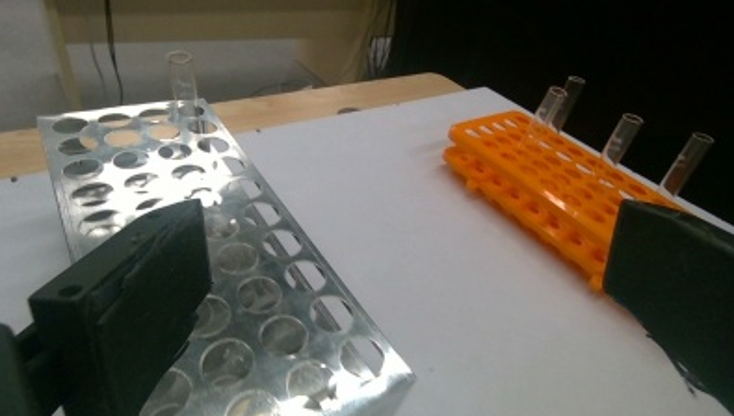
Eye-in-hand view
Distance of the metal rack at (222, 262) from the lens?
Answer:
18.3 centimetres
In this picture, how far from the camera is the orange rack at (545, 179)?
Answer:
35.7 centimetres
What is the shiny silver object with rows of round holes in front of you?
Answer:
A metal test tube rack
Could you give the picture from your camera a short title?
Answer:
Two Racks Between Gripper Fingers
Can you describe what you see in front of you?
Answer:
Two test tube racks sit on a white surface, a shiny metal one on the left and an orange one on the right. One clear tube stands at the far end of the metal rack, and several more stand in the orange one. Dark gripper fingers reach in from both sides, and a light wooden surface shows behind.
